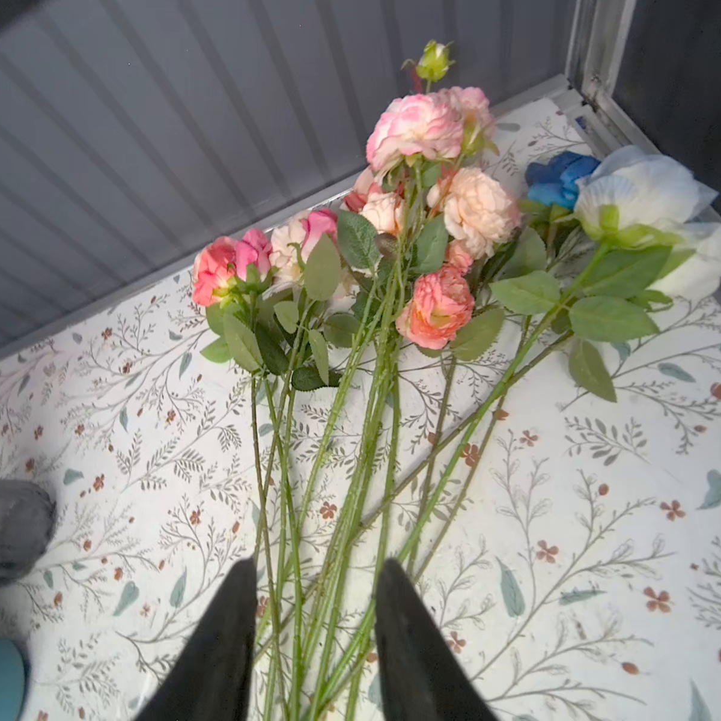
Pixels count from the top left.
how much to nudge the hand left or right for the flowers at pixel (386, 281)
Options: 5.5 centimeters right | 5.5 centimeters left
5.5 centimeters right

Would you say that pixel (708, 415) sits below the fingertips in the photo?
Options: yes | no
no

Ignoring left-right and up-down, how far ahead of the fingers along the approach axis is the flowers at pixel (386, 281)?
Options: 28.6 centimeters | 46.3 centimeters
28.6 centimeters

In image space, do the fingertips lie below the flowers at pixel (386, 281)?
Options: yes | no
yes

